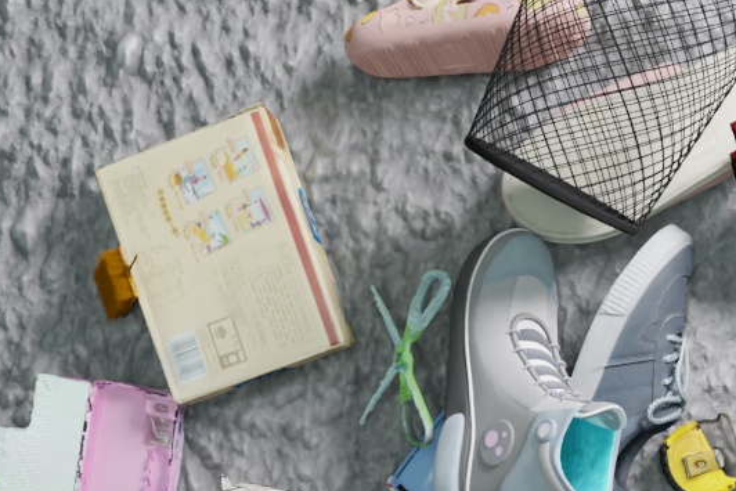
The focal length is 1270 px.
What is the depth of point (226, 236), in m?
1.03
